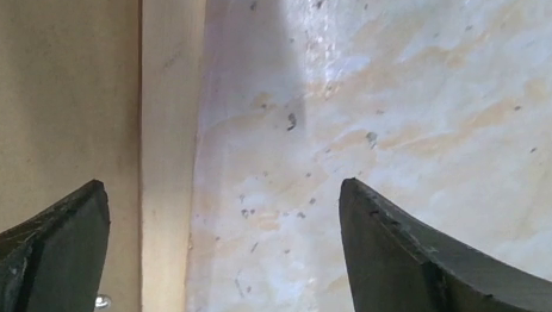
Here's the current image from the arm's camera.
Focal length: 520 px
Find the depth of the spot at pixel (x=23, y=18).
approximately 13.4 centimetres
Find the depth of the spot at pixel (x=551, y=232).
approximately 22.5 centimetres
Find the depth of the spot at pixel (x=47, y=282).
approximately 9.6 centimetres
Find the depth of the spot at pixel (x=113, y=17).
approximately 13.9 centimetres
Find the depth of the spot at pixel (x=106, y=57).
approximately 14.5 centimetres
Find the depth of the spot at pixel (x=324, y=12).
approximately 15.0 centimetres
